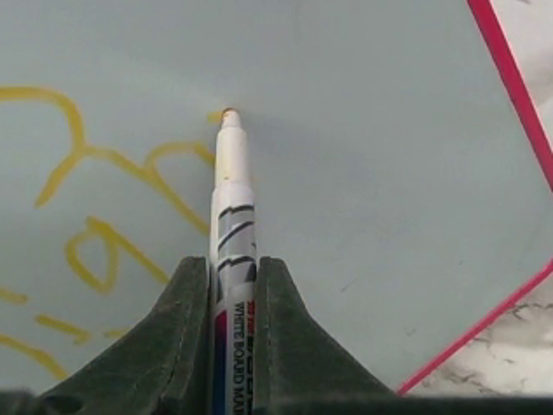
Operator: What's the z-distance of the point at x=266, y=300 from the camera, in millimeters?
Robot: 114 mm from the camera.
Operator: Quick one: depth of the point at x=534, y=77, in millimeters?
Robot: 345 mm or so.
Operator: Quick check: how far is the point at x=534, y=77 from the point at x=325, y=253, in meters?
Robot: Close to 0.180 m.
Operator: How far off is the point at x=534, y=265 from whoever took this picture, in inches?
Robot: I'd estimate 11.5 in.
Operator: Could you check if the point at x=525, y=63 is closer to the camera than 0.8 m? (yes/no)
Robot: yes
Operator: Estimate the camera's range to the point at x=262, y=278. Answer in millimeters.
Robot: 127 mm or so.
